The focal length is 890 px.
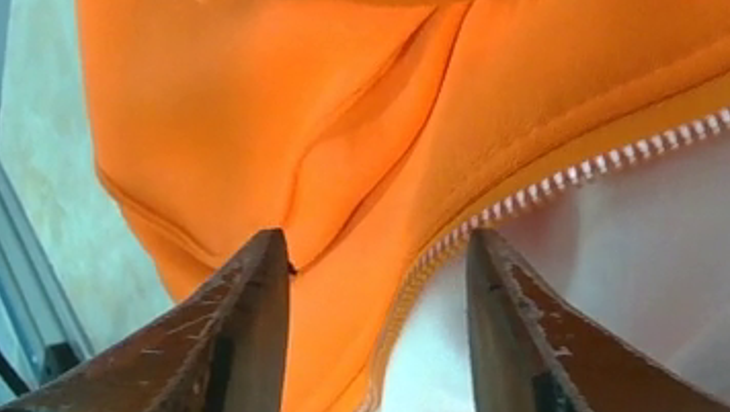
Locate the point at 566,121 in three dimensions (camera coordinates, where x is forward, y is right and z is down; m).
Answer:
(0.165, 0.038, -0.016)

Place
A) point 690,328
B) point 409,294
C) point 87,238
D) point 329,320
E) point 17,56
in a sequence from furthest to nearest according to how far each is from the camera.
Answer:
point 17,56, point 87,238, point 329,320, point 409,294, point 690,328

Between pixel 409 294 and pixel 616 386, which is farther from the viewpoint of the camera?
pixel 409 294

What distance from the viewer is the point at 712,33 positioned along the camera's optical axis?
0.14 m

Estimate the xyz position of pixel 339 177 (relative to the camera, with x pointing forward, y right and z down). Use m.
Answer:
(0.223, -0.006, -0.008)

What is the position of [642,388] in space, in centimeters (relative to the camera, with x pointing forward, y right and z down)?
(8.3, 2.6, 1.7)

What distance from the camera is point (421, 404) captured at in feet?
0.70

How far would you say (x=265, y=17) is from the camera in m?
0.22

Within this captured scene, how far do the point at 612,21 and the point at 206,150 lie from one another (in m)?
0.14

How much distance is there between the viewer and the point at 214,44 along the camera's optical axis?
24.2cm

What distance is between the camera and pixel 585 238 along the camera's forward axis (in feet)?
0.55

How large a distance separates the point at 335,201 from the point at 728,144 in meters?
0.11

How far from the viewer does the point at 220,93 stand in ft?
0.81

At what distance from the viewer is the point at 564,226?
0.17m

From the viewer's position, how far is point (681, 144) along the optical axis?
0.15 metres

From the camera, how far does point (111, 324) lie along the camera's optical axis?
41.5cm

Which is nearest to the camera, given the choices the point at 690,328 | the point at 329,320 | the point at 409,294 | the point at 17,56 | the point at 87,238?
the point at 690,328

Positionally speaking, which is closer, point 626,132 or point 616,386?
point 616,386

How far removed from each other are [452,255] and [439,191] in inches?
0.55

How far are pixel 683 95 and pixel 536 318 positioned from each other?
0.07 meters

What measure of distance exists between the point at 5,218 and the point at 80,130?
149 mm

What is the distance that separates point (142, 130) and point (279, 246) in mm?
155

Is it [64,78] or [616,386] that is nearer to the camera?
[616,386]
